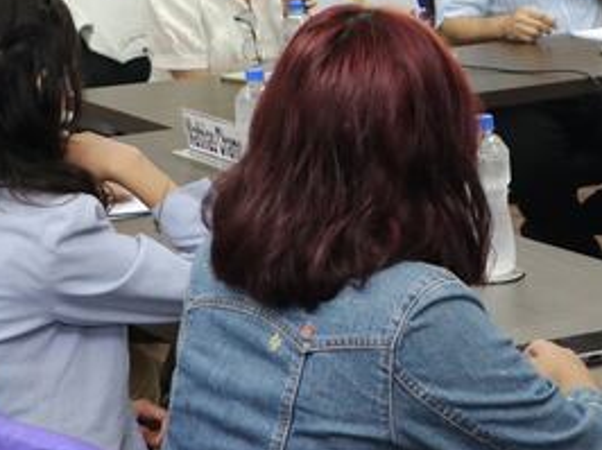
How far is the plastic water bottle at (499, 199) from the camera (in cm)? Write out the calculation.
Edges: (492, 116), (502, 284)
True span: about 22.4 cm
Apparent span = sqrt((502 - 492)^2 + (284 - 116)^2) = 168 px
Focal length: about 1800 px
Distance from the camera = focal length * true span / apparent span = 1800 * 22.4 / 168 = 240.0 cm
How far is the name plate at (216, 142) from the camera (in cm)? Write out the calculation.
Edges: (185, 139), (243, 139)
True span: about 10.1 cm
Apparent span = 243 - 185 = 58 px
Distance from the camera = focal length * true span / apparent span = 1800 * 10.1 / 58 = 313.4 cm
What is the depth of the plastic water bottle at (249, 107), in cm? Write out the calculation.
Edges: (261, 65), (237, 135)
True span: about 12.6 cm
Apparent span = sqrt((261 - 237)^2 + (135 - 65)^2) = 74 px
Distance from the camera = focal length * true span / apparent span = 1800 * 12.6 / 74 = 306.5 cm
